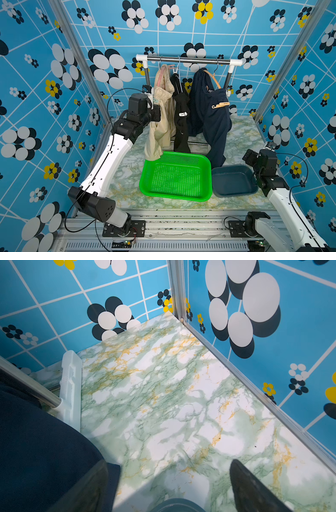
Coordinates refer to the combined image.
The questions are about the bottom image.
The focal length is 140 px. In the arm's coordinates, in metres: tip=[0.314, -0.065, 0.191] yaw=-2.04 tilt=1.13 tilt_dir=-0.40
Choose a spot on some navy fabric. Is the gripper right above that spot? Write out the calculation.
Navy fabric: at (6, 438)
Where the gripper would land: (181, 490)
Gap right in the picture ≈ -0.209 m
Gap up in the picture ≈ 0.042 m
Picture right, in the arm's axes = (cos(yaw), sin(yaw)) = (cos(-2.04), sin(-2.04)) = (-0.452, -0.892)
Picture up, in the arm's axes = (-sin(yaw), cos(yaw)) = (0.892, -0.452)
Move = gap right · picture right + gap up · picture up = -0.209 · (-0.452, -0.892) + 0.042 · (0.892, -0.452) = (0.132, 0.167) m
Goal = tip + move = (0.314, -0.065) + (0.132, 0.167) = (0.446, 0.102) m
Length of the move = √(0.132² + 0.167²) = 0.213 m
Lined up (within 0.02 m)? 0.213 ≥ 0.02, so no
